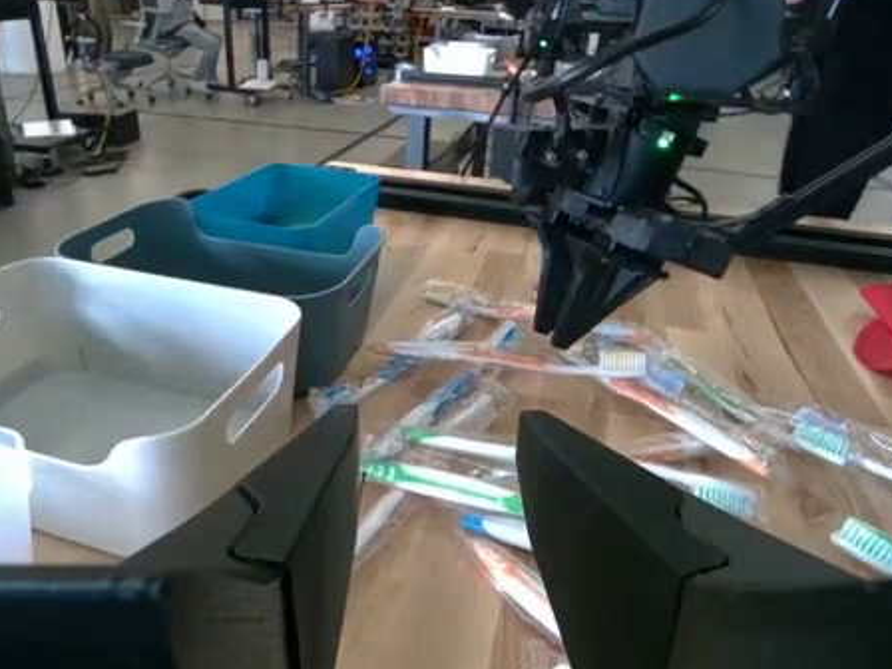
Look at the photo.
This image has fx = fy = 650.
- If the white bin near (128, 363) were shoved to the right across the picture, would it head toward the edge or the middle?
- the middle
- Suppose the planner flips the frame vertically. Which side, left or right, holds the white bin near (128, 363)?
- left
